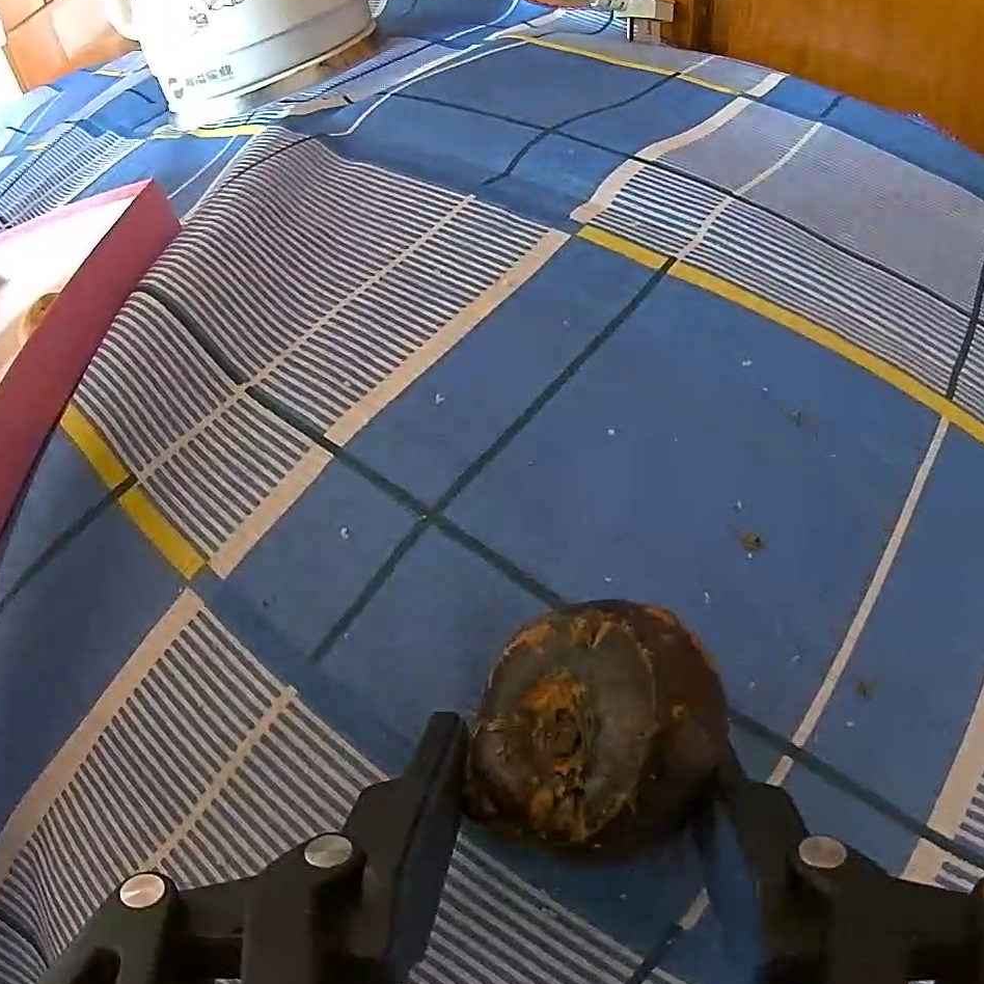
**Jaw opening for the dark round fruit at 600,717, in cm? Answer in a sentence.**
From the image, the width of the dark round fruit at 600,717 is estimated at 3.9 centimetres.

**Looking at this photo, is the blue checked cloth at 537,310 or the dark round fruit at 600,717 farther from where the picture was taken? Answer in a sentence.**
Of the blue checked cloth at 537,310 and the dark round fruit at 600,717, the one sitting further away is the blue checked cloth.

